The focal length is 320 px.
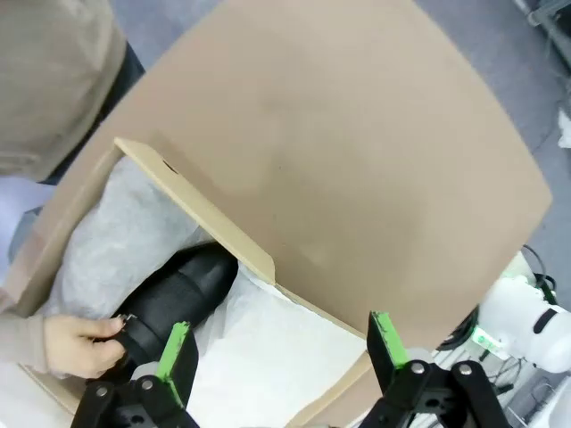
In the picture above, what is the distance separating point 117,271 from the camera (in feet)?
1.062

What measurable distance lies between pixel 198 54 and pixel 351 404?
0.573m

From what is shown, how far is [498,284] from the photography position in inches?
22.26

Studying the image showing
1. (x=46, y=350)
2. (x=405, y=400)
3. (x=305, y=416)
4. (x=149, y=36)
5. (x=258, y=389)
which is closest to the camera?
(x=405, y=400)

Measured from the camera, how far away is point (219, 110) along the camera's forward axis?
1.286 ft

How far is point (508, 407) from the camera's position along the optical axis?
66.8cm

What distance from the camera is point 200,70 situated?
38.3cm

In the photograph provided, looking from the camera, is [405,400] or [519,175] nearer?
[405,400]

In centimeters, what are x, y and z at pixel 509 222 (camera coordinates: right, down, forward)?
(37.3, 0.0, 44.4)

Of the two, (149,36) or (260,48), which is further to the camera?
(149,36)

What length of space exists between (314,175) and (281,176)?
0.042m

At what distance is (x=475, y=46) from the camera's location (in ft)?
4.062

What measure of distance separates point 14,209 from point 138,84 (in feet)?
5.127

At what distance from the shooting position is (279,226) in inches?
16.42

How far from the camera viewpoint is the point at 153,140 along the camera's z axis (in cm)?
39.1

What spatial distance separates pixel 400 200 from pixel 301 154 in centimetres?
14.9

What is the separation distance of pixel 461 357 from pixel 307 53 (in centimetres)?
69.0

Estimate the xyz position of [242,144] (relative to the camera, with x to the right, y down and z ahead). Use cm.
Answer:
(-5.3, -10.0, 40.0)

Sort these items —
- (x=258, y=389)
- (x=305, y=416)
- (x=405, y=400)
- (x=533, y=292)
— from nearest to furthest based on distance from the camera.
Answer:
(x=405, y=400)
(x=258, y=389)
(x=305, y=416)
(x=533, y=292)

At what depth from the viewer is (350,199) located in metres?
0.419

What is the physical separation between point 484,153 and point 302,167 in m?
0.287

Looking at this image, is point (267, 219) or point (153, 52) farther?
point (153, 52)

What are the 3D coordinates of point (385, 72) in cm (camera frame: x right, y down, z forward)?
(14.1, -20.7, 39.9)
